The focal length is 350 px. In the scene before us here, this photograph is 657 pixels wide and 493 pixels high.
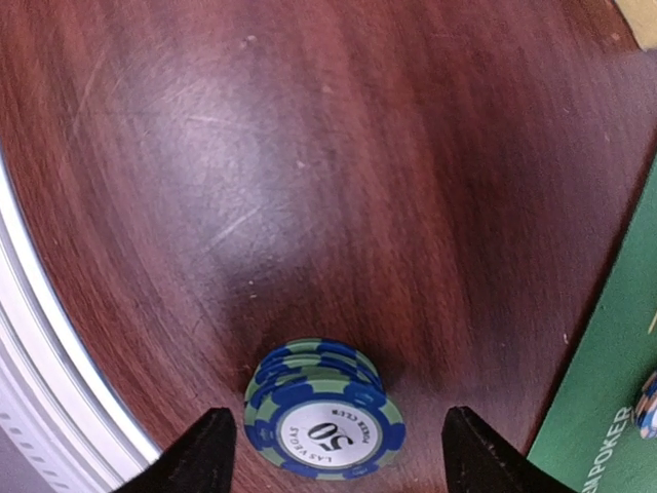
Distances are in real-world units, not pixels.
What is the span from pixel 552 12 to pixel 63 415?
0.238 metres

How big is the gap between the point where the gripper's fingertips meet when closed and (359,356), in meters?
0.024

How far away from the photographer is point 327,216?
0.086 metres

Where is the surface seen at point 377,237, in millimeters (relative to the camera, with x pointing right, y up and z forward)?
(11, 2, 87)

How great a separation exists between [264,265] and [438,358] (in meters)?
0.057

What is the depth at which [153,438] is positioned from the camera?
113mm

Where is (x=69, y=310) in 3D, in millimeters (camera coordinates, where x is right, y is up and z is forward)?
(-95, -24, 98)

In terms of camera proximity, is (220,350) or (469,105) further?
(220,350)

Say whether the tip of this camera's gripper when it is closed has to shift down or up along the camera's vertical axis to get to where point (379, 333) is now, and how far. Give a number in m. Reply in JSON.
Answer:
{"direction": "up", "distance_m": 0.030}

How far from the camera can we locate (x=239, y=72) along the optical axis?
0.253 feet

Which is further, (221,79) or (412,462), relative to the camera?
(412,462)

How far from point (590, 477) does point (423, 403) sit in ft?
0.392

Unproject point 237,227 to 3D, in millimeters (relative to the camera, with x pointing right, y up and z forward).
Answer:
(-25, 4, 88)

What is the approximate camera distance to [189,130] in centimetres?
8.1

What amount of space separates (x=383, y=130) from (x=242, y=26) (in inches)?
1.76

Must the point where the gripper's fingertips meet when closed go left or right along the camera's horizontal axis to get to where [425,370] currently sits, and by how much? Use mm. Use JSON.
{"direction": "right", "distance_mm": 26}

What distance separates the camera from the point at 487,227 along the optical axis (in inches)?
3.36

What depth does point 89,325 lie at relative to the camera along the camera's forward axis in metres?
0.099

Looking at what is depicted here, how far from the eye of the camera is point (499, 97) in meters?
0.076

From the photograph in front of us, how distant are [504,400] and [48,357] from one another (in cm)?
17.6

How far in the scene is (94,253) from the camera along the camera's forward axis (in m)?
0.092

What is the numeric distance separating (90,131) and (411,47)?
0.301ft

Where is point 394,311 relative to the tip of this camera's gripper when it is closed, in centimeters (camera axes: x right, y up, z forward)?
(1.5, 3.6, 0.1)

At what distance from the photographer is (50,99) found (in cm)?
7.9

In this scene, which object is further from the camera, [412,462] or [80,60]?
[412,462]
